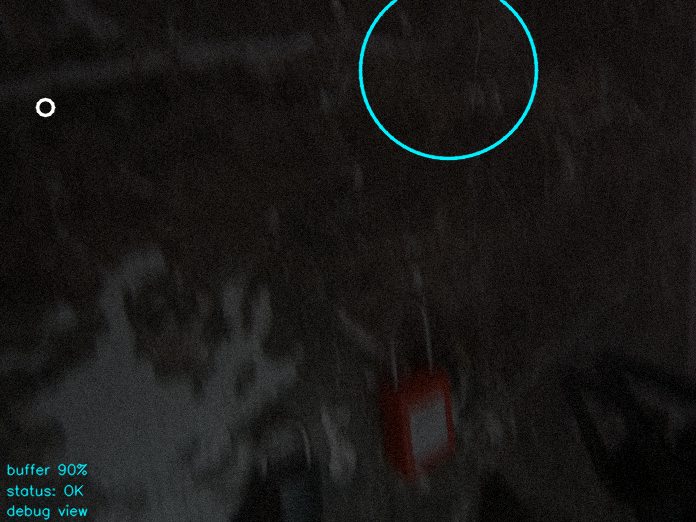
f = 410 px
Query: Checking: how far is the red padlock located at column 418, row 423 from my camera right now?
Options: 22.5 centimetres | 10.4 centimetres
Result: 22.5 centimetres
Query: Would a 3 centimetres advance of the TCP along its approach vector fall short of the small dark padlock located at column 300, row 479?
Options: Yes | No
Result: Yes
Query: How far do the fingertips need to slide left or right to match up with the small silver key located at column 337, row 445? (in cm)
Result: Left: 1.9 centimetres
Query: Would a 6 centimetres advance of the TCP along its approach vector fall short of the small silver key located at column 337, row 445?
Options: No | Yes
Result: Yes
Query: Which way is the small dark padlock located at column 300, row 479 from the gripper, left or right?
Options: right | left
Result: left
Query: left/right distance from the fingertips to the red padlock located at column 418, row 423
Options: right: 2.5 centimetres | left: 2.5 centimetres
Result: right: 2.5 centimetres
